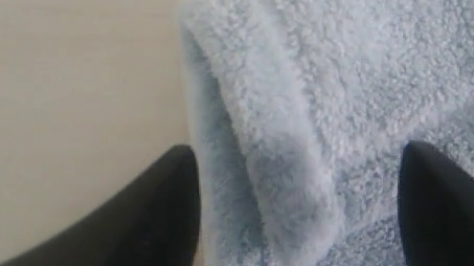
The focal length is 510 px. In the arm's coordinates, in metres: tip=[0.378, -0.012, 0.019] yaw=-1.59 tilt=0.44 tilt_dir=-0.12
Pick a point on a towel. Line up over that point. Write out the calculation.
Towel: pixel (470, 28)
Spot straight below the gripper: (303, 196)
Error right in the picture ~ 0.049 m
Error up in the picture ~ 0.045 m
Picture right, in the arm's axes = (cos(yaw), sin(yaw)) = (cos(-1.59), sin(-1.59)) = (-0.019, -1.000)
Picture up, in the arm's axes = (-sin(yaw), cos(yaw)) = (1.000, -0.019)
Move = error right * picture right + error up * picture up = 0.049 * (-0.019, -1.000) + 0.045 * (1.000, -0.019) = (0.044, -0.050) m
Target = tip + move = (0.378, -0.012) + (0.044, -0.050) = (0.422, -0.062) m
Distance to move = sqrt(0.044**2 + (-0.050)**2) = 0.067 m
Lined up to begin with (within 0.02 m)? 0.067 >= 0.02, so no
